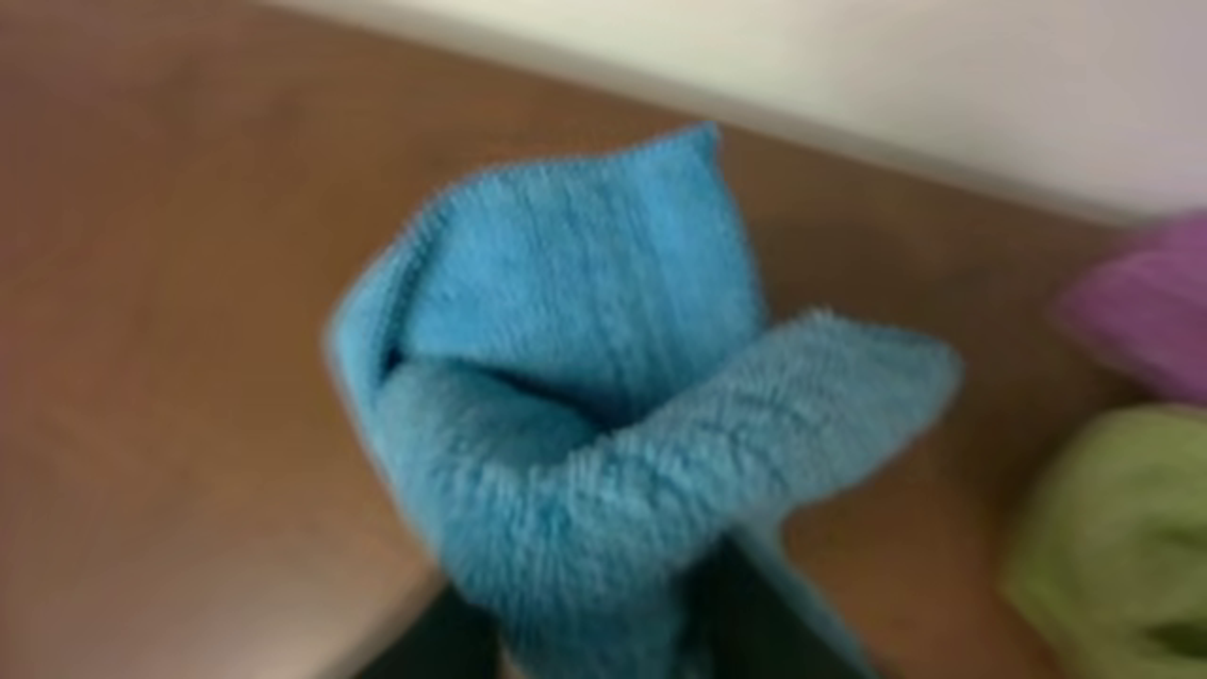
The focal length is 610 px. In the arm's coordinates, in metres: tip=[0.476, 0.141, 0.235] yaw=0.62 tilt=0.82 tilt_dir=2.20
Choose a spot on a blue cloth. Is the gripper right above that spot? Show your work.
Blue cloth: at (559, 502)
Where the gripper would land: (596, 561)
Error right in the image ≈ -0.006 m
Error up in the image ≈ 0.008 m
Image right, in the arm's axes = (cos(yaw), sin(yaw)) = (cos(0.62), sin(0.62)) = (0.814, 0.581)
Image up, in the arm's axes = (-sin(yaw), cos(yaw)) = (-0.581, 0.814)
Move = error right · image right + error up · image up = -0.006 · (0.814, 0.581) + 0.008 · (-0.581, 0.814) = (-0.010, 0.003) m
Goal = tip + move = (0.476, 0.141) + (-0.010, 0.003) = (0.466, 0.144) m
Length of the move = √((-0.010)² + 0.003²) = 0.010 m
Lined up (within 0.02 m)? 0.010 < 0.02, so yes
